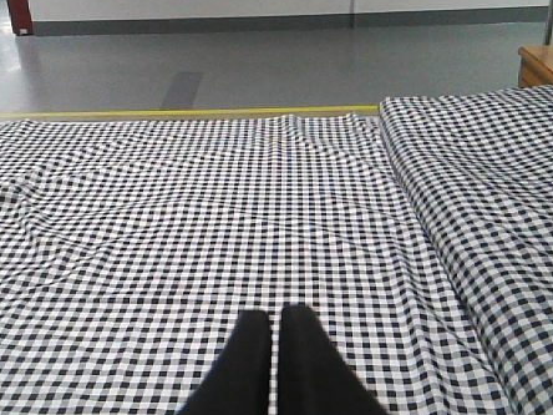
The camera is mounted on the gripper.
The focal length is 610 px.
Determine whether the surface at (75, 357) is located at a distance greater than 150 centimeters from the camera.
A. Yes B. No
B.
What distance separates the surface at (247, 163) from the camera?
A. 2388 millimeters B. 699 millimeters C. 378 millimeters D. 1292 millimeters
D.
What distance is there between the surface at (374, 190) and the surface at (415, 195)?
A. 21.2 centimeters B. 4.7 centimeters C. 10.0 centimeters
C.
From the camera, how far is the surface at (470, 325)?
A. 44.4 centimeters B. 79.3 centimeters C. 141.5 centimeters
B.
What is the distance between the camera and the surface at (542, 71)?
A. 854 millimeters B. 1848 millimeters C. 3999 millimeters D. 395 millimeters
B.
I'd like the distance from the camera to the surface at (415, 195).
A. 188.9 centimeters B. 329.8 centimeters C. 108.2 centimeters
C.
